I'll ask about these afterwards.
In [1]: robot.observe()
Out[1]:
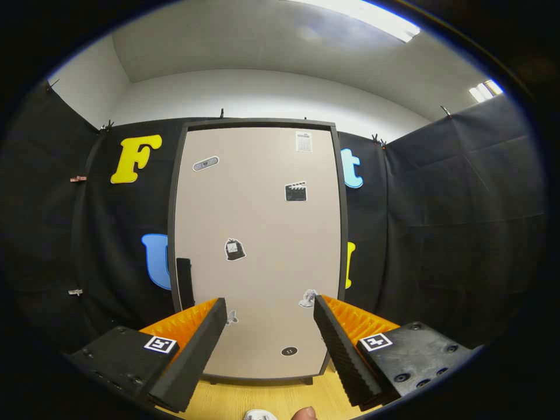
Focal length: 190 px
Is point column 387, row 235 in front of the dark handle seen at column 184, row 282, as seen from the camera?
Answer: no
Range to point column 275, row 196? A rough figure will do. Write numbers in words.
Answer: thirty-nine centimetres
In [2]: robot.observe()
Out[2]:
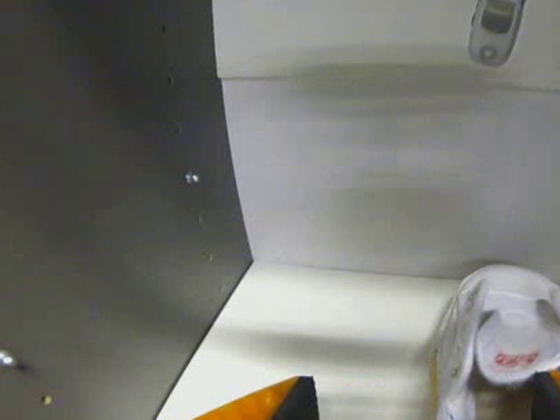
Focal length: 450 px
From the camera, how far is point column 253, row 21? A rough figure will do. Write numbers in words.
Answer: twenty-three centimetres
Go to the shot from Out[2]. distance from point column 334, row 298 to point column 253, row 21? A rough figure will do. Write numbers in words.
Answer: twenty-one centimetres
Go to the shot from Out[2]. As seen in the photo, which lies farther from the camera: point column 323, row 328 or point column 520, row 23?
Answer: point column 323, row 328
